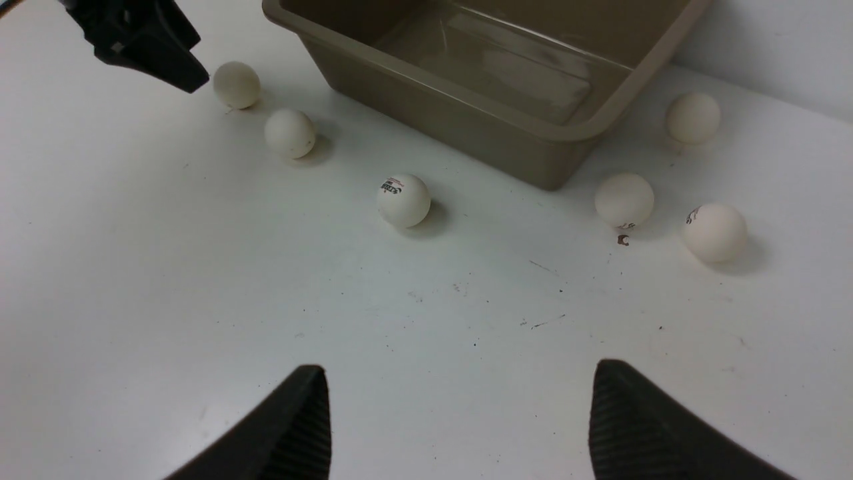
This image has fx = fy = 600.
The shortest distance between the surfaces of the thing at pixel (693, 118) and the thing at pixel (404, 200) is 20.0 cm.
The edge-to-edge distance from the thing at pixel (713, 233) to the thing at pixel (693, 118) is 8.7 cm.
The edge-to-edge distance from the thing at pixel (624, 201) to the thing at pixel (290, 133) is 22.7 cm.
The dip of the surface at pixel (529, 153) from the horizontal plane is 75 degrees.
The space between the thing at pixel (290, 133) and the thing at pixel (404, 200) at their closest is 9.0 cm.
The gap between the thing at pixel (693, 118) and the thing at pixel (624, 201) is 7.9 cm.
